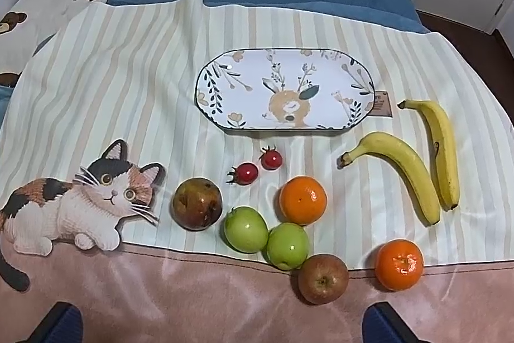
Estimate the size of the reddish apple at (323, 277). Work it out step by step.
True size: about 5.5 cm
Edge pixels: (323, 254), (323, 304)
Apparent size = 304 - 254 = 50 px
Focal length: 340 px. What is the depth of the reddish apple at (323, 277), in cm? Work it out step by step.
Depth = focal length * true size / apparent size = 340 * 5.5 / 50 = 37.4 cm
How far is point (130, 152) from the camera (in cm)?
41.1
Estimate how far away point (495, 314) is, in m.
0.369
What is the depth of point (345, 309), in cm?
36.4
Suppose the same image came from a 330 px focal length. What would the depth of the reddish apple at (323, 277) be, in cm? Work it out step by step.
Depth = focal length * true size / apparent size = 330 * 5.5 / 50 = 36.3 cm
